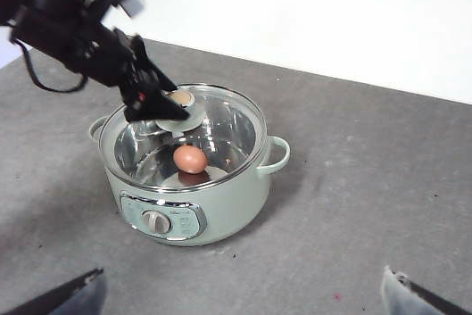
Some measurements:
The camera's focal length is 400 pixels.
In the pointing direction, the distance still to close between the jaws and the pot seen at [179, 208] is 36.4 centimetres.
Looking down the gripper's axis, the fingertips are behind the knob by 36.6 centimetres.
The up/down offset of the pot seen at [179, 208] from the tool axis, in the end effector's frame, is 12.2 centimetres down.
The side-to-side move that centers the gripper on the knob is 12.3 centimetres to the left.
